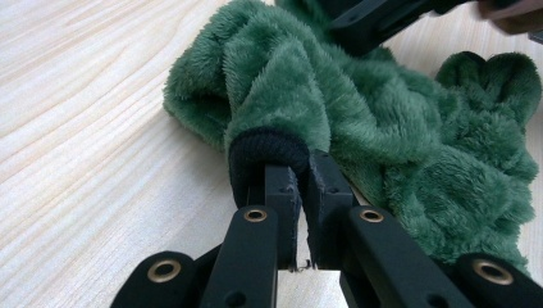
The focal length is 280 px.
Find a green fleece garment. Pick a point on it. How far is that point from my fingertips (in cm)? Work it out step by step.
Where the fingertips would meet: at (295, 172), depth ≈ 11.4 cm
Green fleece garment: at (421, 136), depth ≈ 13.3 cm
Forward = object depth - fingertip depth = 13.3 - 11.4 = 1.9 cm
Right of the fingertips ≈ 6.3 cm
Down from the fingertips ≈ -1.6 cm
Distance = √(forward² + right² + down²) = √(1.9² + 6.3² + (-1.6)²) = 6.8 cm
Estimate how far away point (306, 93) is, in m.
0.096
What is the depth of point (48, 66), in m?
0.179
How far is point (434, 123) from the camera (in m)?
0.141
